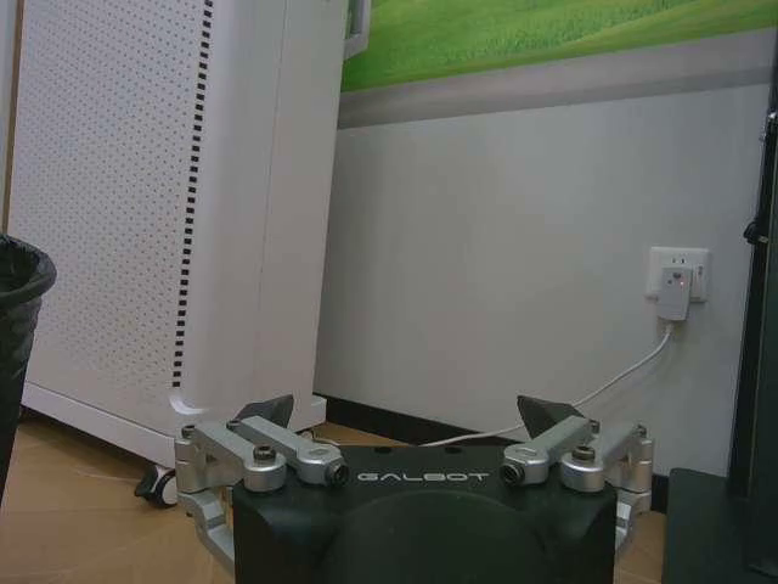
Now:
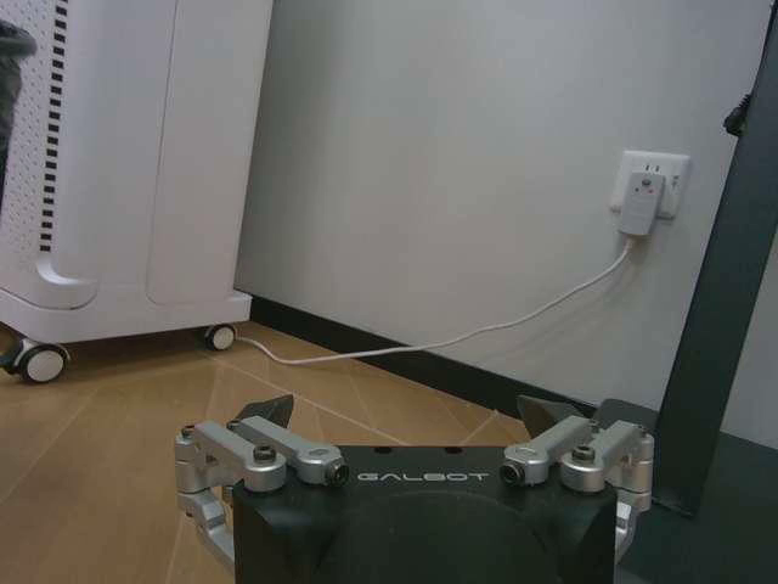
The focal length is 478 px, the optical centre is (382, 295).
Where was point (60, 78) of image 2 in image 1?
[189, 242]
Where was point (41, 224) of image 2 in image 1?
[174, 363]
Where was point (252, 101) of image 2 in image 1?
[323, 231]
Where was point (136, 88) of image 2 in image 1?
[244, 239]
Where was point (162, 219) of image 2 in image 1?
[262, 344]
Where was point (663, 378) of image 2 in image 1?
[720, 445]
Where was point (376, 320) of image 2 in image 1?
[438, 409]
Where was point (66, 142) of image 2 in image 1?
[195, 293]
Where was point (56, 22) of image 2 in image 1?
[188, 199]
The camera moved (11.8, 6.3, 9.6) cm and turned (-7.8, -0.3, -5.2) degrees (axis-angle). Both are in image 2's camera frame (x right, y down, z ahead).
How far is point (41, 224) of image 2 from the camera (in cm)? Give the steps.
In image 1: (174, 363)
Lens distortion: small
With the camera's turn undone = (174, 363) rotated by (7.8, 0.3, 5.2) degrees = (176, 279)
Parallax in x = 176 − 41 = 135 px
Pixels from centre = 176 − 382 = -206 px
Depth = (focal length × move right − pixels from centre × move ahead) / parallax = (478 × 11.8 − (-206) × 9.6) / 135 = (5640.4 − (-1977.6)) / 135 = 7618 / 135 = 56.4 cm
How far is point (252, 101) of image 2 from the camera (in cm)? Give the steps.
In image 1: (323, 231)
Lens distortion: small
With the camera's turn undone = (323, 231) rotated by (7.8, 0.3, 5.2) degrees = (333, 158)
Parallax in x = 333 − 252 = 81 px
Pixels from centre = 333 − 382 = -49 px
Depth = (focal length × move right − pixels from centre × move ahead) / parallax = (478 × 11.8 − (-49) × 9.6) / 81 = (5640.4 − (-470.4)) / 81 = 6110.8 / 81 = 75.4 cm
